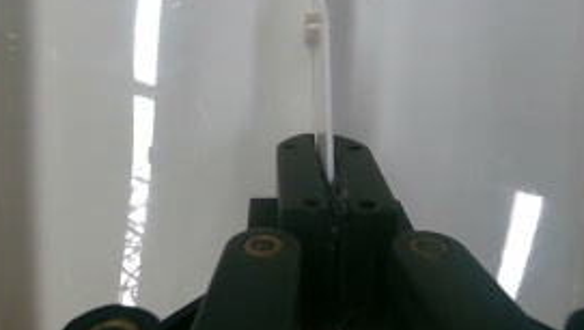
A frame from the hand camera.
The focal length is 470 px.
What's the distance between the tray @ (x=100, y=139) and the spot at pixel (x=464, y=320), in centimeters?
15.9
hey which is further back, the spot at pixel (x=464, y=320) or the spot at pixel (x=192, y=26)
spot at pixel (x=192, y=26)
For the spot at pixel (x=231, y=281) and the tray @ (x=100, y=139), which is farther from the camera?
tray @ (x=100, y=139)
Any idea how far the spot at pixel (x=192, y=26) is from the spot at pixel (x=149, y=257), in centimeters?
9.2
